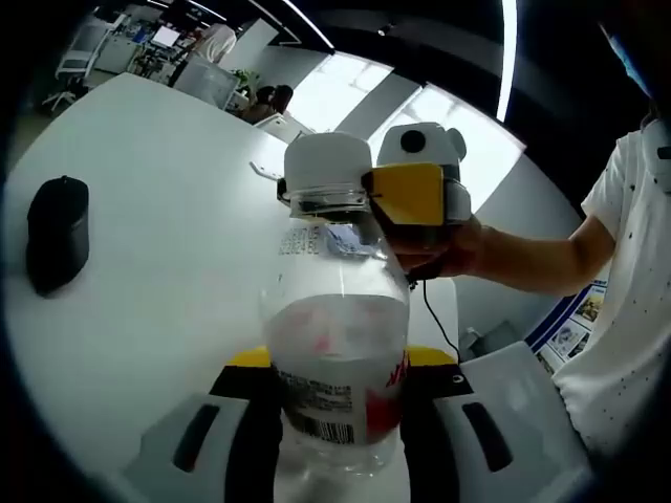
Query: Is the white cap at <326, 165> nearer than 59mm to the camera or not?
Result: No
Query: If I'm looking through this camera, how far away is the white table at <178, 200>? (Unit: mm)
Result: I'd estimate 190mm.
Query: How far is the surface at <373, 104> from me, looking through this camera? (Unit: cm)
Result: Its depth is about 283.2cm.
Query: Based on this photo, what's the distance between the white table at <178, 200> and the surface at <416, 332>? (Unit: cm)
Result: Somewhere around 42.9cm.
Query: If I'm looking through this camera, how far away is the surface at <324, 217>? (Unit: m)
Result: Roughly 0.088m.
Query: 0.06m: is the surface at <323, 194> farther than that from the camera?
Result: Yes
